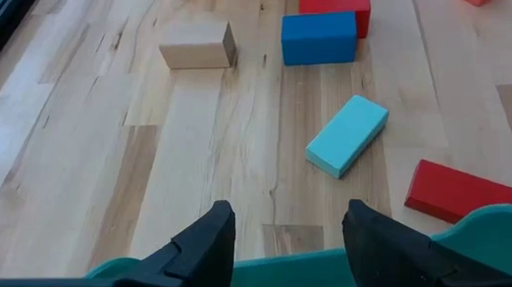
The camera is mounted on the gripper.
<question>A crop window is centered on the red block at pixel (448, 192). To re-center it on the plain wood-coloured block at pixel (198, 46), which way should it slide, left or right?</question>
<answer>left</answer>
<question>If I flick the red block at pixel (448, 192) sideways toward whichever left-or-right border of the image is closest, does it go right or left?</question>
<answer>right</answer>
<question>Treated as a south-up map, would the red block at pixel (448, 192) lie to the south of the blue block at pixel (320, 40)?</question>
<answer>no</answer>
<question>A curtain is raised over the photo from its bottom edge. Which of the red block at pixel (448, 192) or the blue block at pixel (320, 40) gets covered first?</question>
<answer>the red block</answer>
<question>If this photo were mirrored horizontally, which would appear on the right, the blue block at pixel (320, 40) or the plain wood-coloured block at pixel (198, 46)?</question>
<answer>the plain wood-coloured block</answer>
